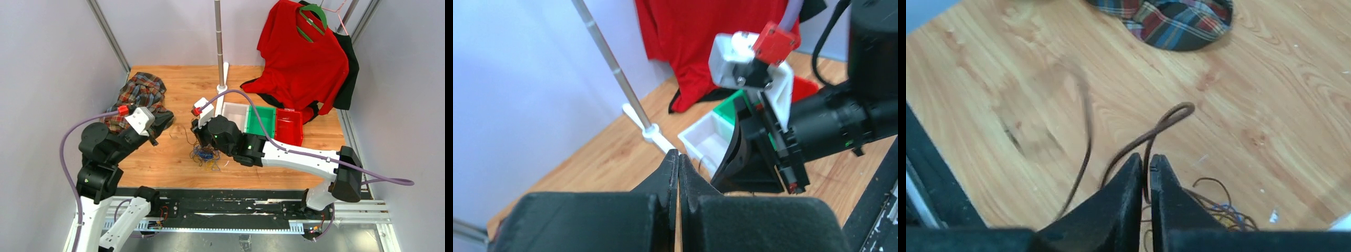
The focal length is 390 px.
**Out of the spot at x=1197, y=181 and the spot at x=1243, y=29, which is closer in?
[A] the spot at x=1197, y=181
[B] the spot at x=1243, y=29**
A

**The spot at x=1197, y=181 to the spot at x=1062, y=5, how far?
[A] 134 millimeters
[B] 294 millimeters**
B

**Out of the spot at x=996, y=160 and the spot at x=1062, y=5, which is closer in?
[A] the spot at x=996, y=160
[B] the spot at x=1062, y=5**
A

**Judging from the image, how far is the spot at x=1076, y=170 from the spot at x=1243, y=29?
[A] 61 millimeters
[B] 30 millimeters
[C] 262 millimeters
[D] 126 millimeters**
C

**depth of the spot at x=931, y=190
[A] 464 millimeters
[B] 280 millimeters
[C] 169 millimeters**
A

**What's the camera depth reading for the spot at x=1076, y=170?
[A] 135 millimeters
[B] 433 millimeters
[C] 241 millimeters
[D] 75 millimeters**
B

